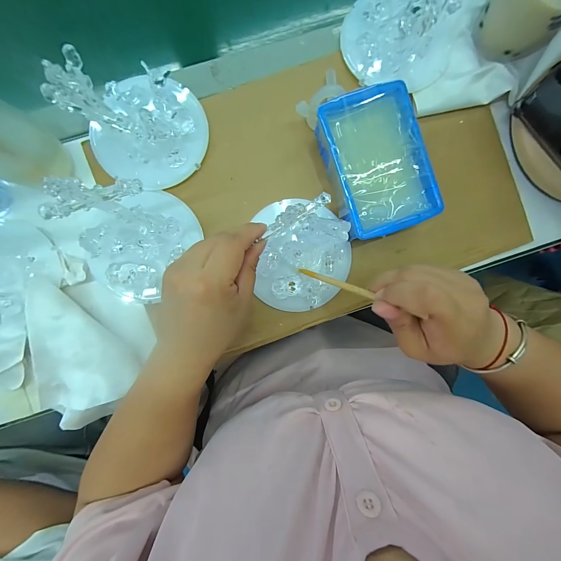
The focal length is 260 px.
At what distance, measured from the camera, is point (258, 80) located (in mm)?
316

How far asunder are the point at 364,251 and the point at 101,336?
325 millimetres

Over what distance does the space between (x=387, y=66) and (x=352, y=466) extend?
1.347 feet

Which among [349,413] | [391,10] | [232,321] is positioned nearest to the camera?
[232,321]

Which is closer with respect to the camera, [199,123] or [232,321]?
[232,321]

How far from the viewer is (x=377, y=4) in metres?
0.30

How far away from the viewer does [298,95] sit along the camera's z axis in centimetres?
31.3

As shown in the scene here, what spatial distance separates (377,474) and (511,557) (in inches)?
2.93

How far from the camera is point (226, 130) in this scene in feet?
1.02

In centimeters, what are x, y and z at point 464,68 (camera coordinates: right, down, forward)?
(22.0, -25.3, 31.5)

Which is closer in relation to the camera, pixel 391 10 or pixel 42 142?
pixel 42 142

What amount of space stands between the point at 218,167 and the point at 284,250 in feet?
0.42

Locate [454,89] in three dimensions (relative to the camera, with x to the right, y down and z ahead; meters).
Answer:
(0.205, -0.225, 0.310)

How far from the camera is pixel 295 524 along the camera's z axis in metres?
0.17

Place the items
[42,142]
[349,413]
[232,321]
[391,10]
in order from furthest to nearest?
[391,10] > [42,142] > [349,413] > [232,321]

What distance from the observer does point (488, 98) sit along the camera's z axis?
317 millimetres

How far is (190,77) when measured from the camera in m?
0.31

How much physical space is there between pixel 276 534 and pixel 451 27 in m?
0.53

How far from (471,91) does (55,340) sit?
1.805 ft

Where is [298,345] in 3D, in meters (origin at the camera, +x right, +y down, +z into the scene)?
(0.027, 0.095, 0.386)

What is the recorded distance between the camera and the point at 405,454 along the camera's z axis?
0.19 metres

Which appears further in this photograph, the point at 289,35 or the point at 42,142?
the point at 289,35

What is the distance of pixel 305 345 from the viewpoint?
383 mm
